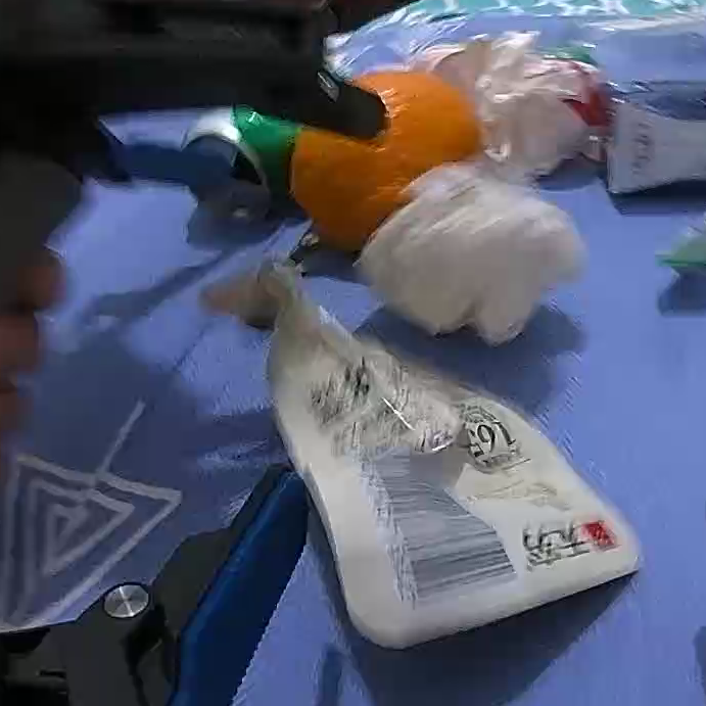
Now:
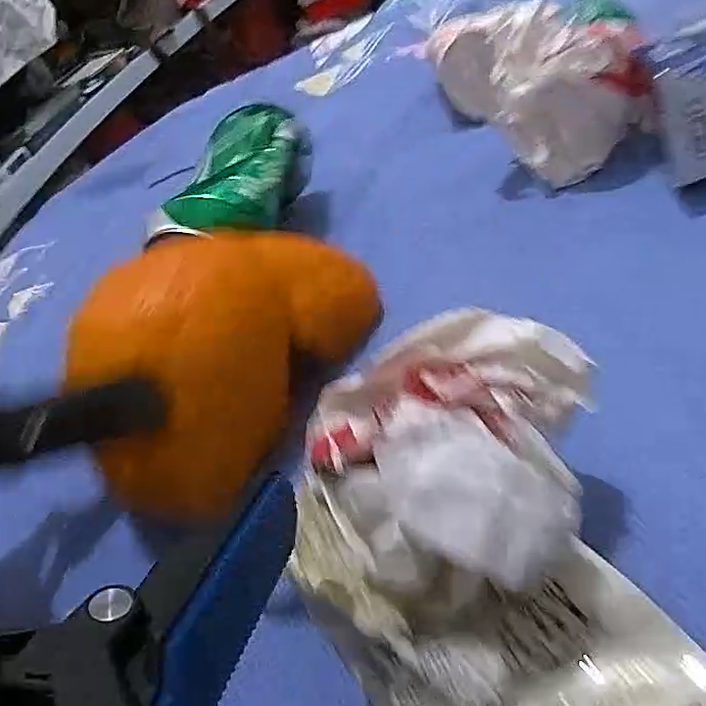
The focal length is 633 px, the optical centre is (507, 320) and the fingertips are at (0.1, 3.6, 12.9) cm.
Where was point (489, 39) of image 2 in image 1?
[486, 52]
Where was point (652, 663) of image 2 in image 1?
[564, 485]
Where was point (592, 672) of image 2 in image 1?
[518, 475]
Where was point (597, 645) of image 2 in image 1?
[523, 462]
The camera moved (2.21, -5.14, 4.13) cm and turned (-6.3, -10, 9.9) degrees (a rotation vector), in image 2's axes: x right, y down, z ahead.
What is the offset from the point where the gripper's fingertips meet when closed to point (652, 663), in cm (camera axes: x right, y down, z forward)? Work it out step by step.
Match in image 1: (564, 485)
Lens distortion: too large to triangulate
Depth by eye ≈ 11.1 cm
Right of the camera ≈ 2.9 cm
Down from the camera ≈ 6.9 cm
Offset = (right, down, depth) − fingertips = (2.9, 6.9, 11.1) − (0.1, 3.6, 12.9) = (2.8, 3.3, -1.8) cm
Between the fingers? no
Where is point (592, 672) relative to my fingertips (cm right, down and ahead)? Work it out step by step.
Match in image 1: (518, 475)
Lens distortion: too large to triangulate
Depth by eye ≈ 11.1 cm
Right of the camera ≈ 1.7 cm
Down from the camera ≈ 7.0 cm
Offset = (right, down, depth) − fingertips = (1.7, 7.0, 11.1) − (0.1, 3.6, 12.9) = (1.6, 3.4, -1.8) cm
Between the fingers? no
